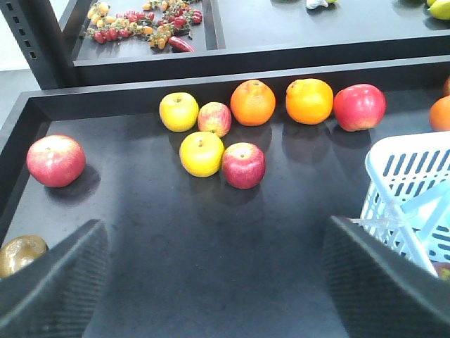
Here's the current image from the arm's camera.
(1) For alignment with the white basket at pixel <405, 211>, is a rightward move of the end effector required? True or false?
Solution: True
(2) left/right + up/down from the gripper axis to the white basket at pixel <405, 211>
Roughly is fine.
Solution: 21 cm to the right; 13 cm down
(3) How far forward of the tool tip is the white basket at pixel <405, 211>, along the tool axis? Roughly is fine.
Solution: 23 cm
